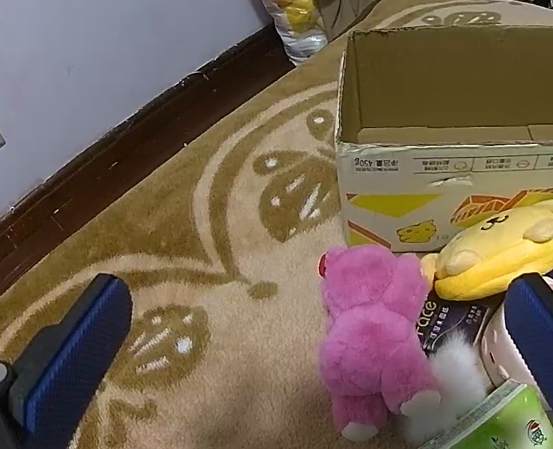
(1) Checking: how far is the carpet @ 180,369 from my camera right now? Tell me briefly.
Solution: 28.8 centimeters, roughly.
(2) Checking: how far is point 154,74 from my camera right now? Tell me briefly.
Solution: 116.8 centimeters, roughly.
(3) Checking: how far is point 189,114 from my camera right now? Tell me briefly.
Solution: 129.5 centimeters, roughly.
(4) Checking: how far is point 454,437 from my camera right now? Tell me briefly.
Solution: 19.9 centimeters, roughly.
(5) Checking: how far is point 210,218 from my camera right now? Tell me briefly.
Solution: 39.2 centimeters, roughly.
(6) Checking: how far is point 339,222 from my camera right now? Tell me briefly.
Solution: 35.4 centimeters, roughly.
